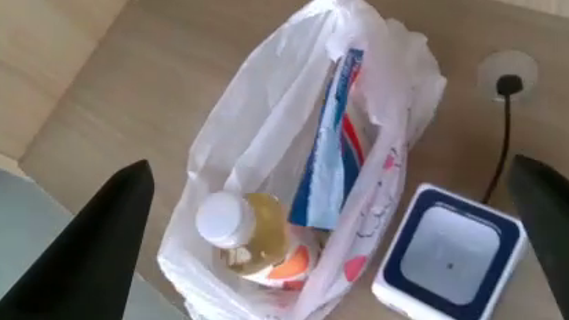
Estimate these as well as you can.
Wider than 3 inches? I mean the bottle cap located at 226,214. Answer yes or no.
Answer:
no
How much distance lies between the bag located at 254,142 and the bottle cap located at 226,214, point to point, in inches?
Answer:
That's roughly 7.1 inches.
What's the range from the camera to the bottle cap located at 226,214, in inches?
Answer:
Its depth is about 12.9 inches.
